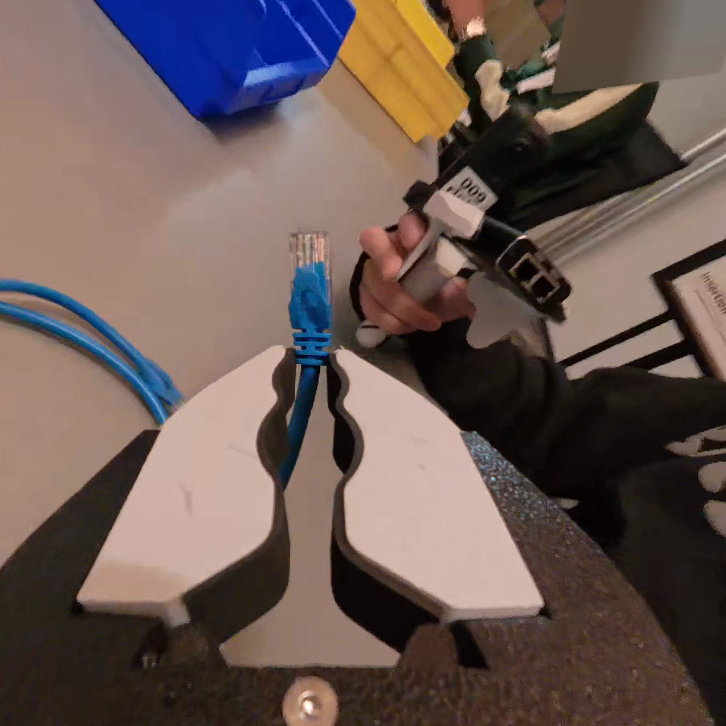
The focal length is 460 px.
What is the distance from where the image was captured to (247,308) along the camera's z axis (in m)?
0.33

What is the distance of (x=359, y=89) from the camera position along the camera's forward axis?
0.74m

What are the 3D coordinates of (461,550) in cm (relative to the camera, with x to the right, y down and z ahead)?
(1.4, 2.9, 7.0)

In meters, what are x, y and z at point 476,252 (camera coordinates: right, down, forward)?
(0.063, -0.062, 0.283)

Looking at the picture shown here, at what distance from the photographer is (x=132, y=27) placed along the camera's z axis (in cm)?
35.1

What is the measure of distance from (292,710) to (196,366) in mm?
243

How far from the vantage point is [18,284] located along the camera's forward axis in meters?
0.20

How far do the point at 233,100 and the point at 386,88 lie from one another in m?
0.47

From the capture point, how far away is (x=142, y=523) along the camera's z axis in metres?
0.07

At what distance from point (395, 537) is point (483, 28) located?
1287 mm

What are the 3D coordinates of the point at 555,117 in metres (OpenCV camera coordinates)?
(0.397, -0.516, 1.076)

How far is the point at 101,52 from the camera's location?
0.33m

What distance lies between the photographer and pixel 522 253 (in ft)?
0.83

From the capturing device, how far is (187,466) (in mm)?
81

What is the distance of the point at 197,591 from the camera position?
6.0 centimetres
